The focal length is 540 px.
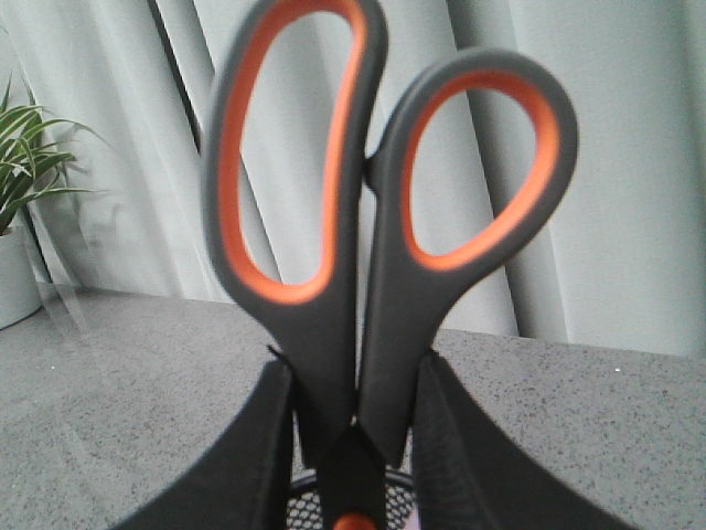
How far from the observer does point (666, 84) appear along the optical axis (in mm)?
350

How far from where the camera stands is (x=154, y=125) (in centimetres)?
63.4

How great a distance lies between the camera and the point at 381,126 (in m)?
0.448

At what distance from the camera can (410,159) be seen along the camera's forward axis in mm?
102

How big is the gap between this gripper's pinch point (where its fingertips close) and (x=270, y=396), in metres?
0.028

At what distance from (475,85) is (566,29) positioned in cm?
29.4

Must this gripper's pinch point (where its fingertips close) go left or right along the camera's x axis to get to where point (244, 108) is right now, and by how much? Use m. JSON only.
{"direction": "left", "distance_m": 0.022}

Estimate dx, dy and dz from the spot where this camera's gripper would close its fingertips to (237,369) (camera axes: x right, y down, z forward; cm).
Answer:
(-11.3, 7.7, 39.3)

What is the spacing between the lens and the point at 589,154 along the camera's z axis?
37.0 centimetres

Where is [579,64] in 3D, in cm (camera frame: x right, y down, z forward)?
(14.5, -12.3, 35.5)

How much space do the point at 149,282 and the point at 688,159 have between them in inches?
27.66

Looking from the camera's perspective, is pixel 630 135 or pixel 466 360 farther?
pixel 466 360

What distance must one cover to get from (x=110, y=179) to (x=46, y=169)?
4.98 inches

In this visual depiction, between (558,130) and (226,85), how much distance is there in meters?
0.063

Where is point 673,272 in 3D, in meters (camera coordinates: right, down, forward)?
(0.219, 0.013, 0.378)

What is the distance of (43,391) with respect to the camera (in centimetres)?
57.0

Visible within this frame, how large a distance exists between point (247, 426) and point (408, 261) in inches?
1.64

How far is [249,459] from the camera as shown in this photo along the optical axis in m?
0.077

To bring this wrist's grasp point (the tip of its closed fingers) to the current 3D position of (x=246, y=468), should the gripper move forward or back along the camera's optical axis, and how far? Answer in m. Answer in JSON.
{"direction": "back", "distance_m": 0.043}

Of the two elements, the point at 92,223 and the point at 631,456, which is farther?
the point at 92,223

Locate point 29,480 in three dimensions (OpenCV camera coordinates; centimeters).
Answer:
(-24.7, 17.1, 41.0)

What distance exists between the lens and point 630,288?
39.2 cm

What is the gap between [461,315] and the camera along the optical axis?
48.4 cm

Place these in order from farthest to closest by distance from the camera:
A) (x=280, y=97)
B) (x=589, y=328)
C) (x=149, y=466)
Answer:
1. (x=280, y=97)
2. (x=589, y=328)
3. (x=149, y=466)

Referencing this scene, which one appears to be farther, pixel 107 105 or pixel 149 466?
pixel 107 105

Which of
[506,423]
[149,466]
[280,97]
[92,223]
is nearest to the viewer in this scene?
[506,423]

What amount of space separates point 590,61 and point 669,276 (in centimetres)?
15.7
